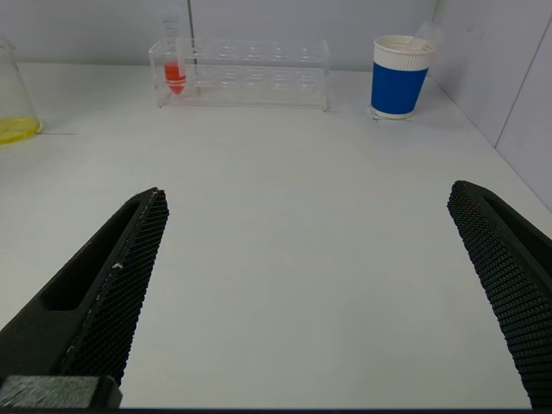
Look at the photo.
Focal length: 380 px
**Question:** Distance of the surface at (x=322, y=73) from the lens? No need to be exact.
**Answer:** 0.54 m

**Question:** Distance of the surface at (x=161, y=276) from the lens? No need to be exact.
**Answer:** 0.28 m

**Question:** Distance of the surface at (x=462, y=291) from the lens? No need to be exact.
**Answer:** 0.27 m

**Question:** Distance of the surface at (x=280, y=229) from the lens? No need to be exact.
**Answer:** 0.33 m

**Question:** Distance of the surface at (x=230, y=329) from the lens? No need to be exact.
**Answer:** 0.25 m

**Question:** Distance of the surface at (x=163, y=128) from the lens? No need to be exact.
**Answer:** 0.47 m

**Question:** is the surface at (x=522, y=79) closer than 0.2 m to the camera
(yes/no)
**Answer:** no

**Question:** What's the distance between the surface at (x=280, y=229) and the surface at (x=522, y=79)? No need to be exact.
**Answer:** 0.31 m

